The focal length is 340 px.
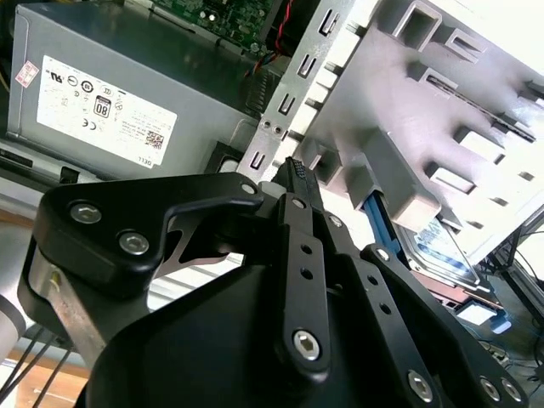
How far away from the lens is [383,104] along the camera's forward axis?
34.3 centimetres

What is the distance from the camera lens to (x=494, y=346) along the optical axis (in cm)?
184.2

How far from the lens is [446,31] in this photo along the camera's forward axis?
0.952ft

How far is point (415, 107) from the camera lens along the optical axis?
343mm

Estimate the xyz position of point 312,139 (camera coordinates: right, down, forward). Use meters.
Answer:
(0.045, -0.067, 0.365)

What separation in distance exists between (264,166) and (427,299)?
0.124 meters

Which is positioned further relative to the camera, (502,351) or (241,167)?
(502,351)

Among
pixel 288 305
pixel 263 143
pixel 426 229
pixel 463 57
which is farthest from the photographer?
pixel 426 229

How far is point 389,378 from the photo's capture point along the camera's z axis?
0.065 meters

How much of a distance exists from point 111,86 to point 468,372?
0.678 feet

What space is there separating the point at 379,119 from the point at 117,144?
0.257 meters

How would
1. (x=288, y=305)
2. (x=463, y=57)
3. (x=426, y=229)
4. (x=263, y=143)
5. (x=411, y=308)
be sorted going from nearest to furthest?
(x=288, y=305) < (x=411, y=308) < (x=263, y=143) < (x=463, y=57) < (x=426, y=229)

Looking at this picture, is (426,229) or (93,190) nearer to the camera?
(93,190)

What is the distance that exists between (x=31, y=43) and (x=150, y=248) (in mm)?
175

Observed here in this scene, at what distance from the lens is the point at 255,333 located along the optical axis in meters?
0.069

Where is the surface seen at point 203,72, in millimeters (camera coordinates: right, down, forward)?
(-45, -86, 224)

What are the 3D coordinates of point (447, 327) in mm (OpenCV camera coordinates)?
(48, 34, 90)

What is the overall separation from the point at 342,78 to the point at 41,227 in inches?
12.31

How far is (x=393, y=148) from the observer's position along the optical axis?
314 millimetres

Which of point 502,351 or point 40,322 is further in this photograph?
point 502,351

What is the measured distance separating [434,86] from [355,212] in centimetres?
17.2

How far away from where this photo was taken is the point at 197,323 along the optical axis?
6.6 centimetres

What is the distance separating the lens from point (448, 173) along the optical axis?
1.216 feet
